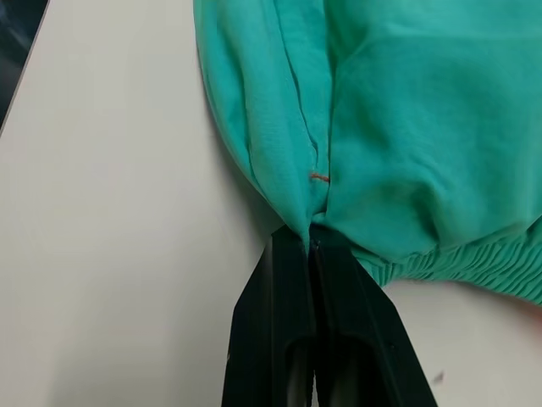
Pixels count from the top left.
Estimate the distance that separates the spot at (372, 169) and the spot at (403, 59). Give it in m.

0.03m

Compute the norm of the vector from the spot at (500, 276) to the spot at (279, 163). Give it in m.

0.07m

The spot at (359, 219) is how far from the camera? Give it in m.

0.09m

What's the 3D distance the spot at (386, 195) to the spot at (470, 170)? Give it in m.

0.02m

Depth reading at the spot at (500, 276)? Give it in m.

0.10m

What's the camera depth reading for the spot at (386, 195)? Give it in m.

0.08m

what depth is the spot at (470, 170) at
Give it in m.

0.08m

In this picture, how far from the camera is the spot at (403, 59)? Give it in m.

0.08m

